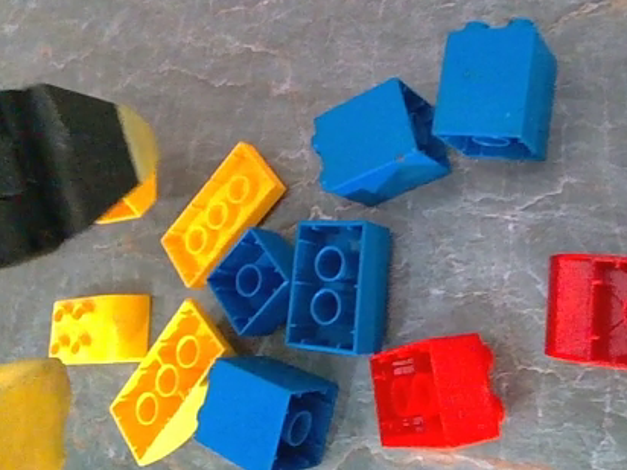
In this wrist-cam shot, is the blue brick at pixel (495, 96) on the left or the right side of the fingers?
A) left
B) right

B

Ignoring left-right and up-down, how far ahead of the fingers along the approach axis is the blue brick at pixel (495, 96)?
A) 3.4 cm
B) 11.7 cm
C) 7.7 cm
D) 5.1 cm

B

